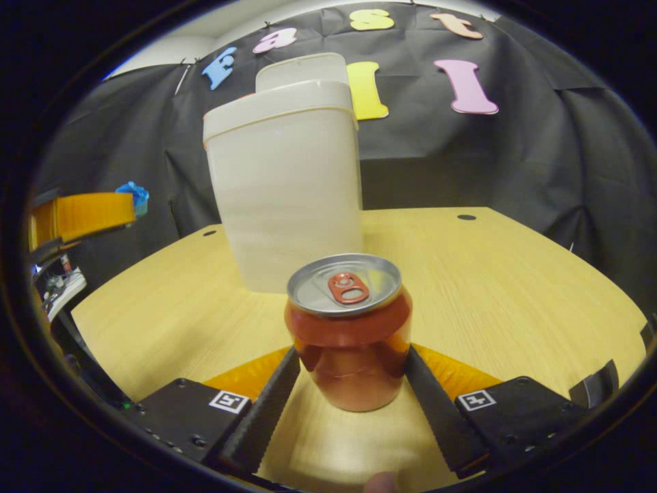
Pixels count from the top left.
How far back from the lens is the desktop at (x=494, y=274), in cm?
23.4 cm
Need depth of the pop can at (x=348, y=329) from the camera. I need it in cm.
8.9 cm
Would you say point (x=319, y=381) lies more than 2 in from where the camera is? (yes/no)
yes
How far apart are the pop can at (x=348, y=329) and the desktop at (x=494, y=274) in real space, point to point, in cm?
26.1 cm
